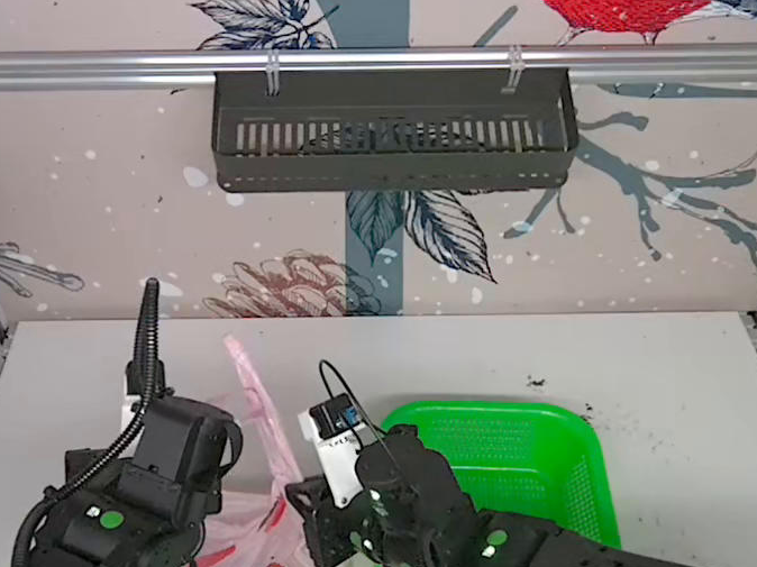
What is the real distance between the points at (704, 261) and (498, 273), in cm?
30.6
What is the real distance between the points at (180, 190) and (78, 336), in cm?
30.7
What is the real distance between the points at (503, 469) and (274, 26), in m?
0.617
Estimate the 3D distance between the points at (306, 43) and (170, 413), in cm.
58.7
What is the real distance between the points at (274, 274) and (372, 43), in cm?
38.0
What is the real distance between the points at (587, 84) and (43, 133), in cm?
69.5
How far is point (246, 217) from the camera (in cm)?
115.3
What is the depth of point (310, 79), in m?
0.949
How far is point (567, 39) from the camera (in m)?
0.982
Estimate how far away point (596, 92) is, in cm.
102.1
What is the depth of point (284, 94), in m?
0.979
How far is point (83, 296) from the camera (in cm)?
125.6
